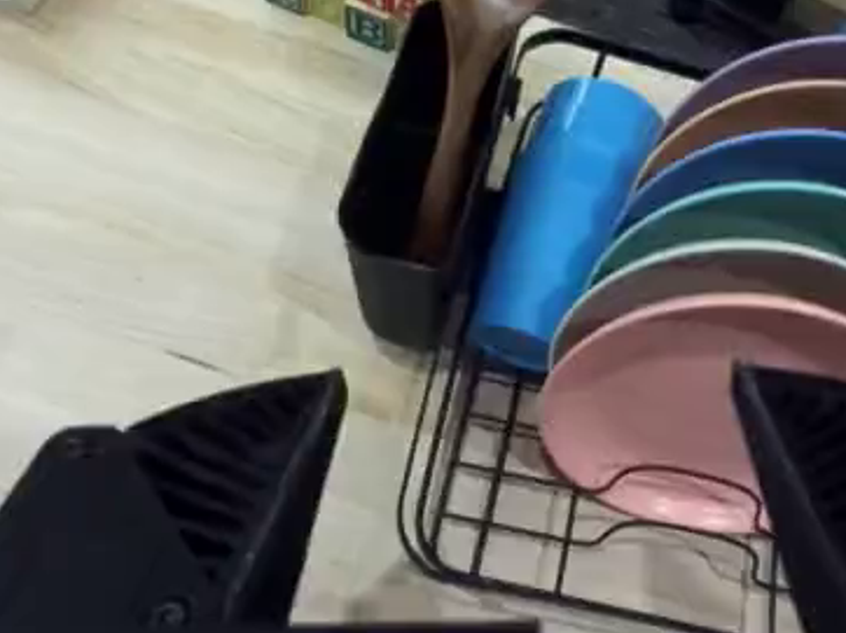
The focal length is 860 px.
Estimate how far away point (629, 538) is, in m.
0.453
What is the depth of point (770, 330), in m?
0.362
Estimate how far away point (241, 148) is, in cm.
51.7
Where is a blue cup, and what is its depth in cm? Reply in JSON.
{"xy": [552, 213], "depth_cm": 43.1}
